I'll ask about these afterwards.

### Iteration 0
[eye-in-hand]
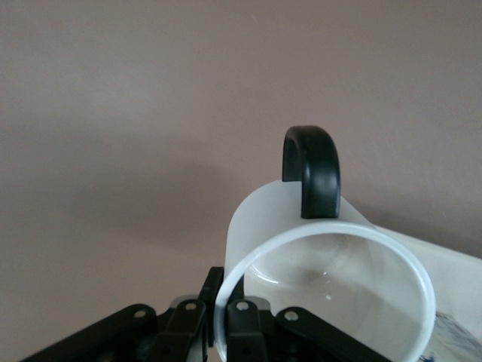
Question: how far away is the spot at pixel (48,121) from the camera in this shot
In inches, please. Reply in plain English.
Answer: Looks like 14.7 inches.

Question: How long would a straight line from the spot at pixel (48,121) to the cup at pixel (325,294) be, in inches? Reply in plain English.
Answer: approx 15.2 inches

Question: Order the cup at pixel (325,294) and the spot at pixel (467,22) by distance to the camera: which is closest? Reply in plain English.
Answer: The cup at pixel (325,294) sits closer.

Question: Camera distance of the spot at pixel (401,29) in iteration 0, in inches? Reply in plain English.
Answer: Approximately 13.7 inches.


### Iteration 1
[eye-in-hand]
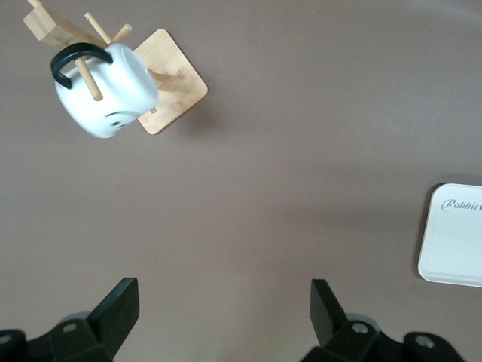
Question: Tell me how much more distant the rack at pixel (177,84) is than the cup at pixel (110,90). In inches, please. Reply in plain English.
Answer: 11.1 inches.

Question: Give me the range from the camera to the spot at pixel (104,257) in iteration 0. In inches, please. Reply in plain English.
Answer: Estimated at 15.4 inches.

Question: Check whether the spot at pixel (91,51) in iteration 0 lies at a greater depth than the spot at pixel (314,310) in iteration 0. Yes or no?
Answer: Yes

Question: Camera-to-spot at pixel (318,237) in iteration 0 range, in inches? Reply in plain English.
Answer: About 8.0 inches.

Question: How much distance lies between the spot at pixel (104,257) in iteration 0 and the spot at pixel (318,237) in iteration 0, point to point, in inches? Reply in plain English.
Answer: Around 12.2 inches.

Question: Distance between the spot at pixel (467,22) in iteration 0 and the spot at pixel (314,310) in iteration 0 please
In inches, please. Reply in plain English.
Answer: About 15.1 inches.

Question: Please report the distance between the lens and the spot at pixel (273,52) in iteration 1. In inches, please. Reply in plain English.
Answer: 23.5 inches.

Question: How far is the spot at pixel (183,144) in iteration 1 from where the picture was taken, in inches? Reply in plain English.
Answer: Roughly 25.1 inches from the viewpoint.

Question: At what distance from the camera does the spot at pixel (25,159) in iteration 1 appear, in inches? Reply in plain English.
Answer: I'd say 26.1 inches.

